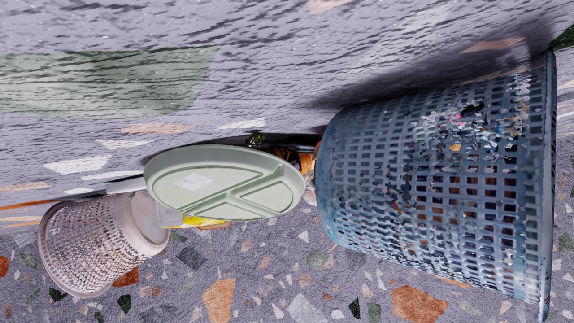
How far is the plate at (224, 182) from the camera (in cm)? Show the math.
Edges: (145, 182), (305, 182)
True size ≈ 22.7 cm
Size in the image = 305 − 145 = 160 px
Focal length ≈ 410 px
Depth = focal length × true size / size in the image = 410 × 22.7 / 160 = 58.2 cm
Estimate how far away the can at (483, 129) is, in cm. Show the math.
Edges: (427, 132), (540, 132)
True size ≈ 16.0 cm
Size in the image = 540 − 427 = 113 px
Depth = focal length × true size / size in the image = 410 × 16.0 / 113 = 58.1 cm
